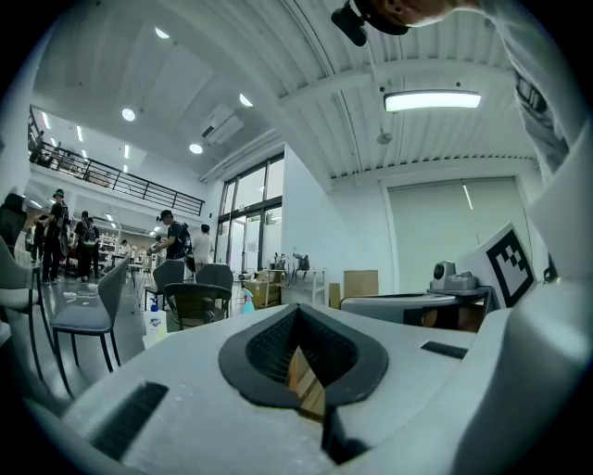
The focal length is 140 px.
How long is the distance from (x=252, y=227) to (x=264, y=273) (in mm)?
1919

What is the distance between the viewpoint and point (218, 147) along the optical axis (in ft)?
14.635

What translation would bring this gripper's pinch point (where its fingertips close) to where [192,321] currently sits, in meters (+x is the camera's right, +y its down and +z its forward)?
(-0.717, 0.538, 0.622)

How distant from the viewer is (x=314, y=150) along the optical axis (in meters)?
1.932

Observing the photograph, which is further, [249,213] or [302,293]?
[249,213]

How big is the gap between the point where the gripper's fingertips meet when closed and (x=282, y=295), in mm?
2964

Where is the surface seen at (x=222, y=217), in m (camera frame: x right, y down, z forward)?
(-2.901, -0.687, 5.131)

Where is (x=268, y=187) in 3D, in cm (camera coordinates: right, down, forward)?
(-90.0, -151.2, 430.9)

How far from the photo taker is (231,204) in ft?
16.707

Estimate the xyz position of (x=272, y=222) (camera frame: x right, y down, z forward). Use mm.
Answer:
(-662, -361, 3898)

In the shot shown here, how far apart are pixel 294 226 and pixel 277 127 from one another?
211.0 centimetres

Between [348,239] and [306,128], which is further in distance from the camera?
[348,239]

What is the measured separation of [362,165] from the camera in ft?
7.779

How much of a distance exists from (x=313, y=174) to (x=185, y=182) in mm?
5740

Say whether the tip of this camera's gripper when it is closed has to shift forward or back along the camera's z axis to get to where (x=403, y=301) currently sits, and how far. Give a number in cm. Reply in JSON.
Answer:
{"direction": "back", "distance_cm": 2.2}

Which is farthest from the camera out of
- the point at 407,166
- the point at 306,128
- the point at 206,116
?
the point at 206,116

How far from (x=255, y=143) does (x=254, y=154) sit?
41.6 centimetres

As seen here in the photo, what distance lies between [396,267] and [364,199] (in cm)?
138.6

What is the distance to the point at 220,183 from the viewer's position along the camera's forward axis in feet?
18.349

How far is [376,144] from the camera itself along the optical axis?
5.940 ft

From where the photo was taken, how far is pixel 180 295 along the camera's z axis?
2.295 feet

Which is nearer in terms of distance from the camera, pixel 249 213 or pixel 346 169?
pixel 346 169

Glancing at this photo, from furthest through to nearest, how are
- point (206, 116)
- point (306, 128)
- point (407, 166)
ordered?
point (206, 116) > point (407, 166) > point (306, 128)

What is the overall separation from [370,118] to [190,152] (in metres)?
6.226

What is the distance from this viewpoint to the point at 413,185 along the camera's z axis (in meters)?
2.219

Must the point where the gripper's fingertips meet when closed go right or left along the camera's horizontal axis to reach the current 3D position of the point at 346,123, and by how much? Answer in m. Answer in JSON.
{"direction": "right", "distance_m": 0.650}

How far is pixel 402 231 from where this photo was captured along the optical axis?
2220mm
